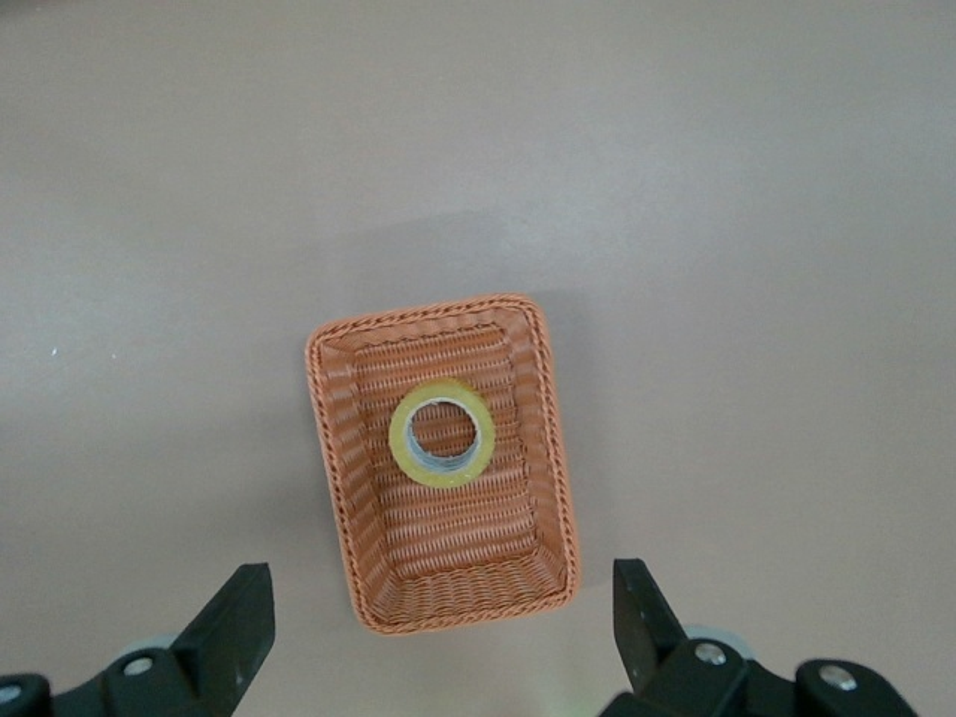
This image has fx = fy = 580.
> How wide is the tape where the fingers would close on it in meters?
0.112 meters
> For my lab report, what is the width of the basket in meters?
0.245 meters
